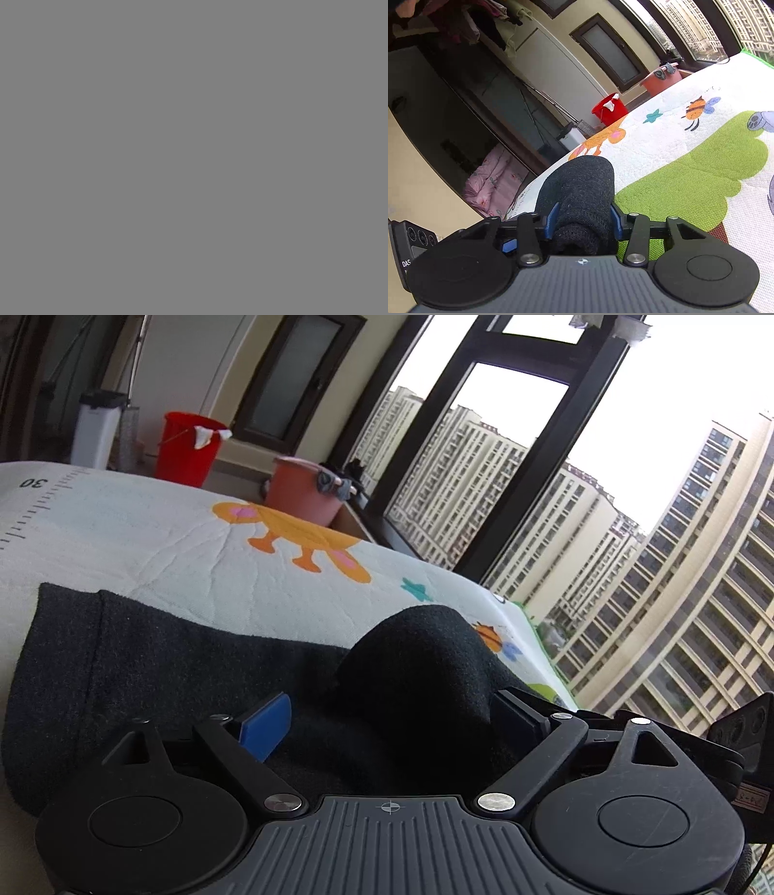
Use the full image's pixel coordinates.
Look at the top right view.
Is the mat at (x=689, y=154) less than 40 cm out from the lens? Yes
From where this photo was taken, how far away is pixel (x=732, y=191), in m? 0.110 m
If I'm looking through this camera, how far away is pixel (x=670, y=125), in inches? 9.5 in
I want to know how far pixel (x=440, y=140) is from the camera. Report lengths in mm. 2140 mm
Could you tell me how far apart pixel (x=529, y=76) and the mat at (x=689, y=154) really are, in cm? 227.7 cm
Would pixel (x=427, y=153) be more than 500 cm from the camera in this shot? No
